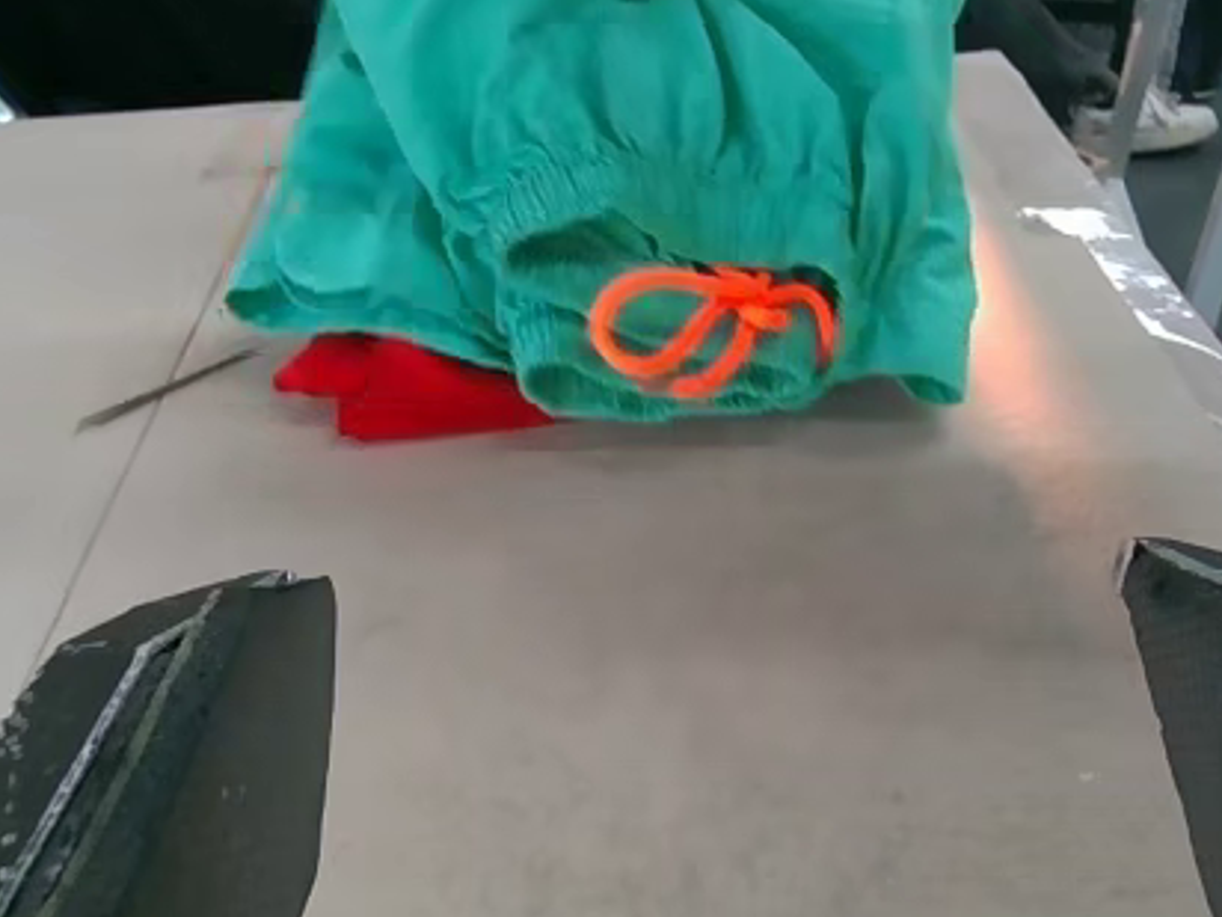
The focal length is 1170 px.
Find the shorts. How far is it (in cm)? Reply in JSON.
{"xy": [633, 135], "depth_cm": 34.0}
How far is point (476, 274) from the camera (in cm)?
36.3
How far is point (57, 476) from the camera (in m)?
0.408
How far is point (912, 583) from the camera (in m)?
0.333
